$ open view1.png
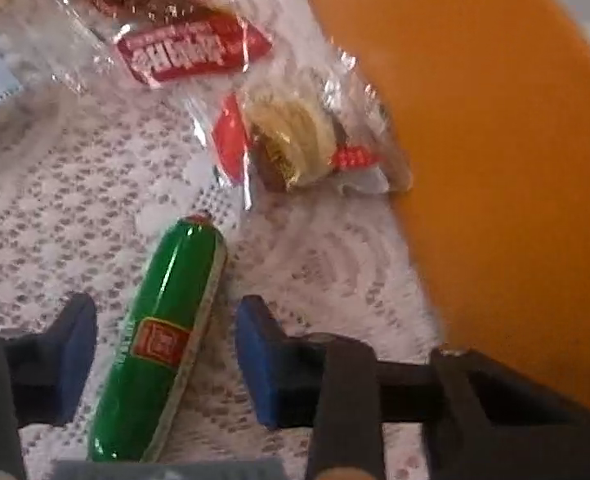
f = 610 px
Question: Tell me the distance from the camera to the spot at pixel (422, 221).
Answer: approximately 198 mm

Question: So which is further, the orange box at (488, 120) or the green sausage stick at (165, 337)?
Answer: the green sausage stick

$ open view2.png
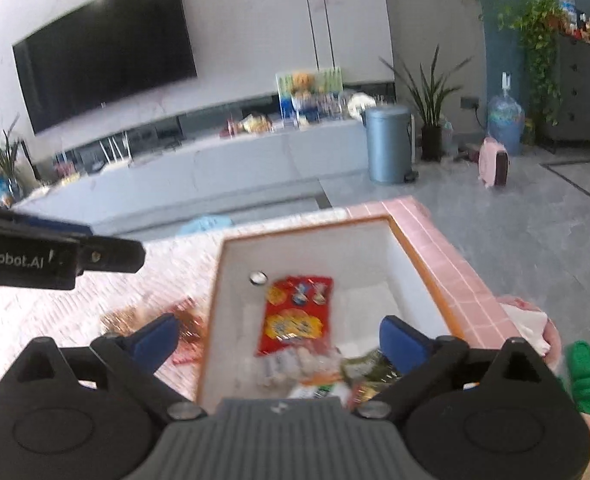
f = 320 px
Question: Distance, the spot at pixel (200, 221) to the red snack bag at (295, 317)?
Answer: approximately 980 mm

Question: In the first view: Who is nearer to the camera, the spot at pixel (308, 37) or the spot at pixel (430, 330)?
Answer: the spot at pixel (430, 330)

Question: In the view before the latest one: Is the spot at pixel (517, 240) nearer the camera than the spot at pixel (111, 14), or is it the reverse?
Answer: the spot at pixel (517, 240)

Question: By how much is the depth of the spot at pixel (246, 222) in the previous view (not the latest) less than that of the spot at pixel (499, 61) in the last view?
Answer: 1517 mm

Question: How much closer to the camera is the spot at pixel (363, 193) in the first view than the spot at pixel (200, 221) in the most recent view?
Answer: 1050 mm

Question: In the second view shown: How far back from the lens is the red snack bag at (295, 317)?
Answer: approximately 391 mm

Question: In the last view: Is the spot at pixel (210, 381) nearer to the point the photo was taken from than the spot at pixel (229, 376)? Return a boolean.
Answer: true

